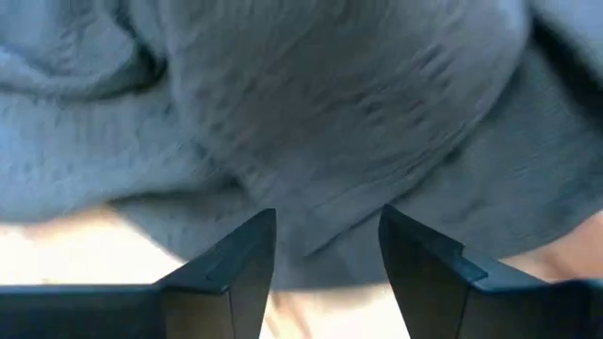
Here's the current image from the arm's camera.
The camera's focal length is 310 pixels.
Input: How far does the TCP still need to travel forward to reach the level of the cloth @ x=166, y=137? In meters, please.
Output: Roughly 0.038 meters.
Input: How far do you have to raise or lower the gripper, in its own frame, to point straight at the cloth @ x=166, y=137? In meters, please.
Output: Up by 0.021 meters.
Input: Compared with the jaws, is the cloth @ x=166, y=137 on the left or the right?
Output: Left.
